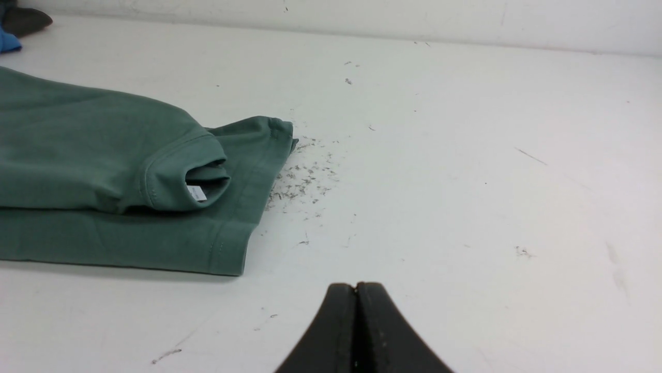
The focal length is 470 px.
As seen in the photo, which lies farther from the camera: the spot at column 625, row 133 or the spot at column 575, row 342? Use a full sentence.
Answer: Of the spot at column 625, row 133 and the spot at column 575, row 342, the more remote from the camera is the spot at column 625, row 133.
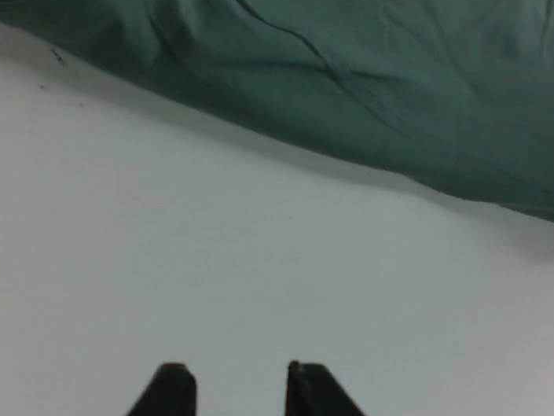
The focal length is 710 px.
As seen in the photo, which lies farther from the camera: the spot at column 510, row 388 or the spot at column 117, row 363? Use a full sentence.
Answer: Of the spot at column 510, row 388 and the spot at column 117, row 363, the more remote from the camera is the spot at column 510, row 388.
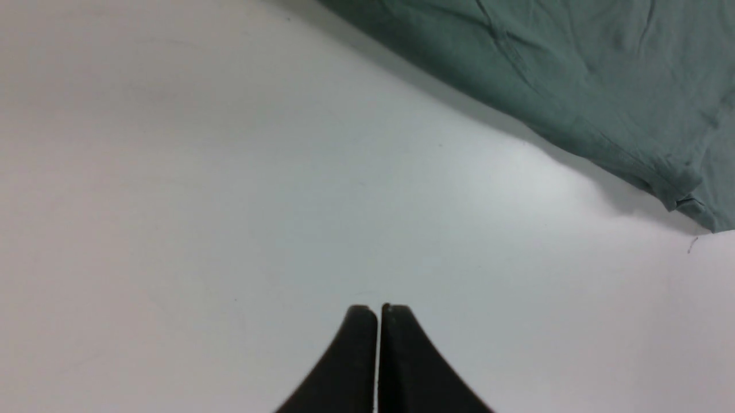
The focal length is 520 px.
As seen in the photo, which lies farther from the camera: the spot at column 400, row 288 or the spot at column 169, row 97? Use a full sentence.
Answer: Of the spot at column 400, row 288 and the spot at column 169, row 97, the more remote from the camera is the spot at column 400, row 288.
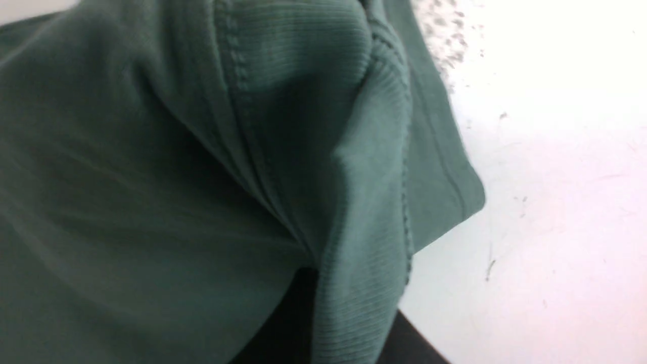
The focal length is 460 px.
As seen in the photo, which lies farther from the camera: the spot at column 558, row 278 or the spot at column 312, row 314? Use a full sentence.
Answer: Of the spot at column 558, row 278 and the spot at column 312, row 314, the more remote from the camera is the spot at column 558, row 278.
